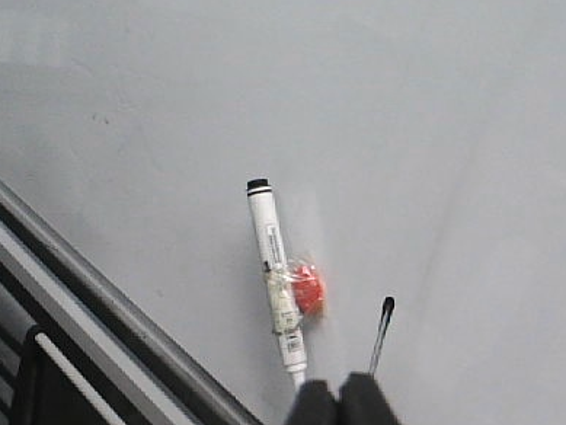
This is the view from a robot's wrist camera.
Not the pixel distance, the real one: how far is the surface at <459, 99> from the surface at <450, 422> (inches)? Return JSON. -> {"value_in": 6.8}
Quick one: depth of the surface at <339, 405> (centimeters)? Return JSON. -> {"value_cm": 9.9}
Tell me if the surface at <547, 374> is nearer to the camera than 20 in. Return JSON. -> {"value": true}
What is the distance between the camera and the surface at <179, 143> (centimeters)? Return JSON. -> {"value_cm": 51.5}
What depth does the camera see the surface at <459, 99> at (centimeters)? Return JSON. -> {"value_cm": 35.4}
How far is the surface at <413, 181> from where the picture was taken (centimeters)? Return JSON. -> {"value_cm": 37.8}
